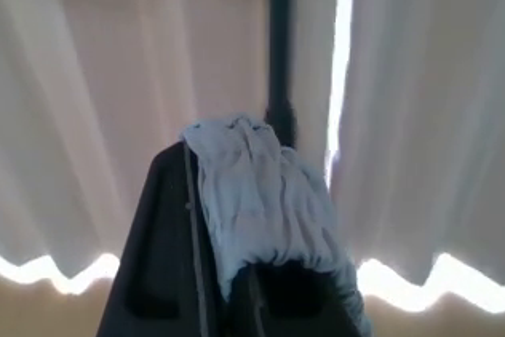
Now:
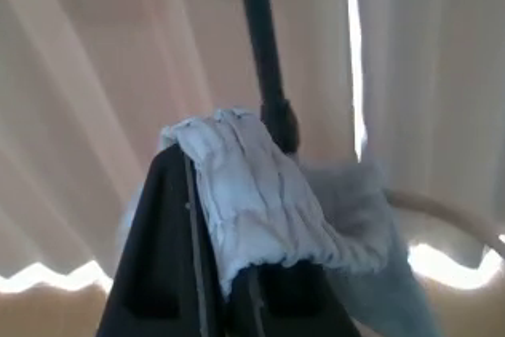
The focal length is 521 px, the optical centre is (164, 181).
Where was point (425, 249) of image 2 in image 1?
[376, 265]
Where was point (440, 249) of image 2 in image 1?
[390, 266]
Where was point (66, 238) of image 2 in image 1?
[22, 229]
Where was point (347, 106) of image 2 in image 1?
[323, 122]
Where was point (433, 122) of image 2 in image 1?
[401, 144]
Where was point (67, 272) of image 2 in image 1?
[20, 263]
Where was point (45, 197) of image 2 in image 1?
[10, 182]
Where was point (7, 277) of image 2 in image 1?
out of view
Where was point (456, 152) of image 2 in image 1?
[417, 175]
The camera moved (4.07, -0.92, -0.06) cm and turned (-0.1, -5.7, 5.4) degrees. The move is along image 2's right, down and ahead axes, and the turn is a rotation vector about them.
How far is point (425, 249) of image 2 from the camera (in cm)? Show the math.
In image 1: (376, 265)
Lens distortion: small
Corrected for the turn = (376, 265) rotated by (0.1, 5.7, -5.4) degrees = (446, 244)
Disparity in x = 446 - 425 = 21 px
Pixels from centre = 446 - 164 = 282 px
Depth = (focal length × move right - pixels from centre × move ahead) / disparity = (521 × 4.07 - 282 × (-0.06)) / 21 = (2120.47 - (-16.92)) / 21 = 2137.39 / 21 = 101.8 cm
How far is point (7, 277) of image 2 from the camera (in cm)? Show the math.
In image 1: out of view, so can't triangulate
Estimated depth ≈ 139.3 cm
